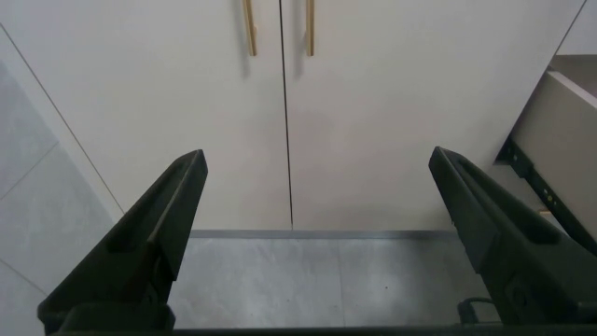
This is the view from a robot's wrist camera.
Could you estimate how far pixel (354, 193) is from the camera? roughly 60.3 cm
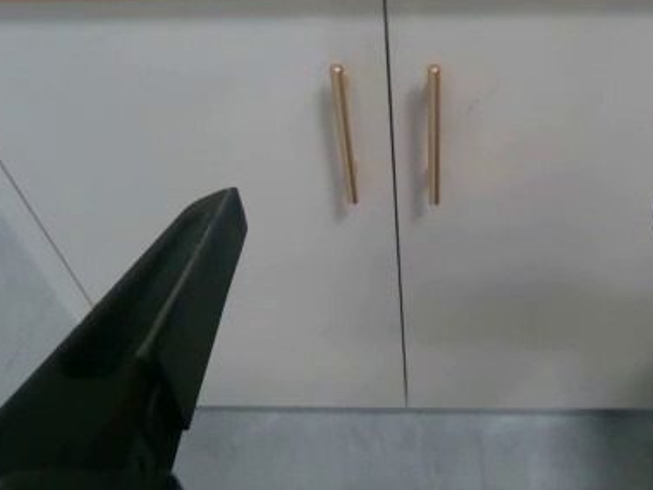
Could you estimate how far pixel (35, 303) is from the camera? roughly 68.3 cm
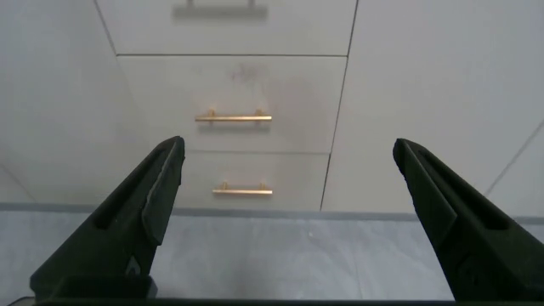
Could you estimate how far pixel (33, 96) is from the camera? roughly 52.5 cm
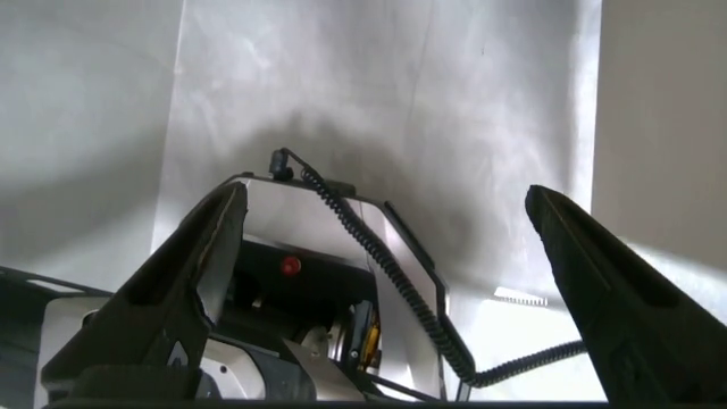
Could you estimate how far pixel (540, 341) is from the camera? roughly 74.6 cm
